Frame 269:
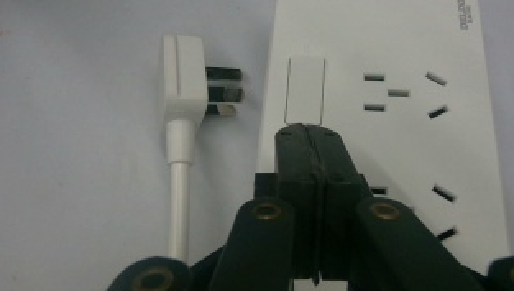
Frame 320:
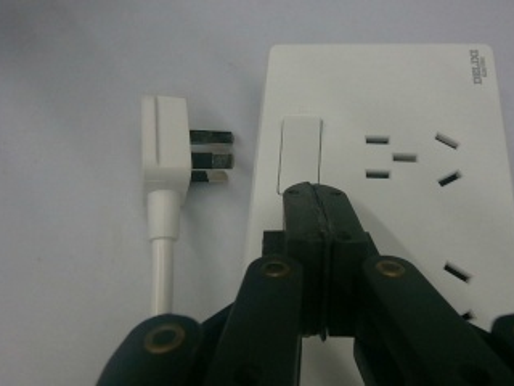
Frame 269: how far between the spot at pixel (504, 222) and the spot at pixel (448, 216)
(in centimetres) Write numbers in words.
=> two centimetres
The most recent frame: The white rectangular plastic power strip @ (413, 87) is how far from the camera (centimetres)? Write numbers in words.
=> twelve centimetres
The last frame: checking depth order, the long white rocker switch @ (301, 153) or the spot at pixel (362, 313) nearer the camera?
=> the spot at pixel (362, 313)
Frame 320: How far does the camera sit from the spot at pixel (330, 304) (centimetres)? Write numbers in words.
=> seven centimetres
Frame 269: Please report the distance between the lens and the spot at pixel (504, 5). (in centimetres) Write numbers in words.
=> sixteen centimetres
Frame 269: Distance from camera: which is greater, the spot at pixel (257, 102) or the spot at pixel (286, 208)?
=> the spot at pixel (257, 102)
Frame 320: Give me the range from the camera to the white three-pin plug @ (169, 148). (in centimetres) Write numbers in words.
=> twelve centimetres
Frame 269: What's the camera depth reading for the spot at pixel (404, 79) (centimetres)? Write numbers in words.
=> thirteen centimetres
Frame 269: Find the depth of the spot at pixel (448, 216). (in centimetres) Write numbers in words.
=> twelve centimetres
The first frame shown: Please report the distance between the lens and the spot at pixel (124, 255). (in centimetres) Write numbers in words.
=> fifteen centimetres
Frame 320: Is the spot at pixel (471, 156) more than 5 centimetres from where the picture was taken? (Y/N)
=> Y
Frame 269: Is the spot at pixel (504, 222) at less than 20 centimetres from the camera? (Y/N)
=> Y
